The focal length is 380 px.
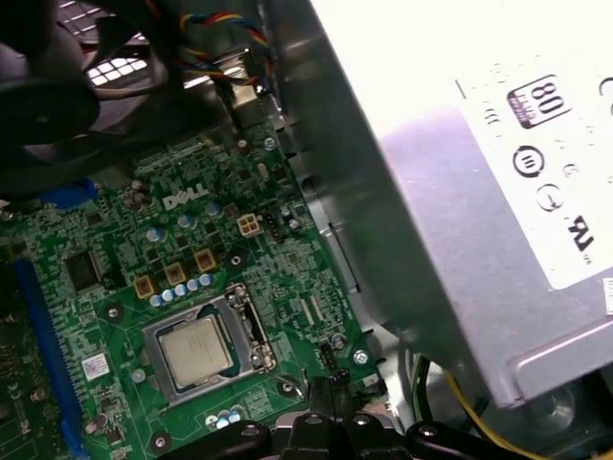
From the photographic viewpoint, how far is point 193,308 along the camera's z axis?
210 millimetres

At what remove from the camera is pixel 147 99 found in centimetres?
15.6

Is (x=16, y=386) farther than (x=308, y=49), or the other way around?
(x=16, y=386)

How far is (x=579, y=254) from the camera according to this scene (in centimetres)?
7.3

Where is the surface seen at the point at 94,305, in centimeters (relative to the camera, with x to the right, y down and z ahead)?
(-12.0, 4.0, 21.4)

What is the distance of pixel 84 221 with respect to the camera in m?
0.220

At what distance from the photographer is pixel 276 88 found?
202 mm

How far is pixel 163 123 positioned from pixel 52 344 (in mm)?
140

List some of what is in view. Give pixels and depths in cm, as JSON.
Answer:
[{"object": "grey power supply box", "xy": [497, 192], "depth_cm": 7.5}, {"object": "green motherboard", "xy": [105, 249], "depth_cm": 21.8}, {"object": "cpu", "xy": [193, 350], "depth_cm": 20.6}]

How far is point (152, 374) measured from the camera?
20.9cm

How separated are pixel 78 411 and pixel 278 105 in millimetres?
208

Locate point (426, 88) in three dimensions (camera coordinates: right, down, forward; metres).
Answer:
(0.025, -0.030, 0.078)

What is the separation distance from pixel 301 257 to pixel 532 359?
0.152m

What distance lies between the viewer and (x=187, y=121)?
0.163 meters

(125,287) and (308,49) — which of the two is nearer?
(308,49)

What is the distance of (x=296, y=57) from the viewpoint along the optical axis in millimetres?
121

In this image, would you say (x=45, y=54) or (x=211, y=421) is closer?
(x=45, y=54)
